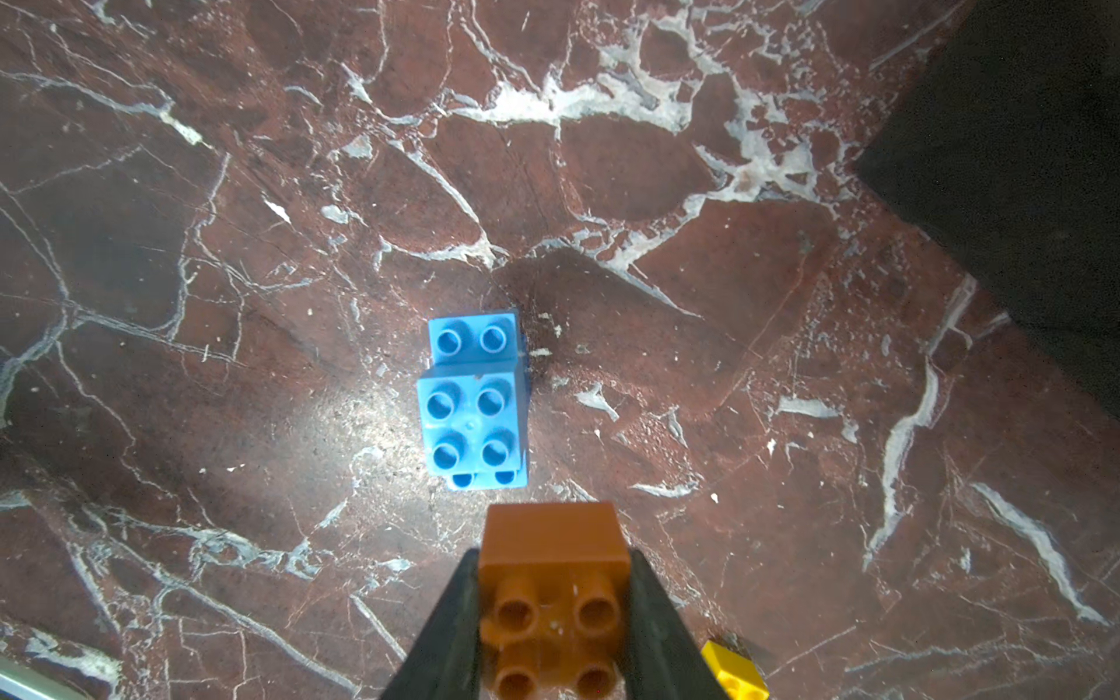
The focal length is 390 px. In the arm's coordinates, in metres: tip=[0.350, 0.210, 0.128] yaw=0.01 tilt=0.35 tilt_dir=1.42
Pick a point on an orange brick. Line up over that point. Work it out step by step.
Orange brick: pixel (554, 540)
Going straight down, the gripper lands at: (553, 568)
Gap right in the picture ≈ 0.000 m
Gap up in the picture ≈ 0.013 m
Picture right, in the arm's axes = (cos(yaw), sin(yaw)) = (cos(0.01), sin(0.01)) = (1.000, 0.010)
Picture up, in the arm's axes = (-sin(yaw), cos(yaw)) = (-0.010, 1.000)
Move = gap right × picture right + gap up × picture up = 0.000 × (1.000, 0.010) + 0.013 × (-0.010, 1.000) = (0.000, 0.013) m
Target = tip + move = (0.350, 0.210) + (0.000, 0.013) = (0.350, 0.223) m
Distance to move = √(0.000² + 0.013²) = 0.013 m
Lined up to begin with (within 0.02 m)? 0.013 < 0.02, so yes
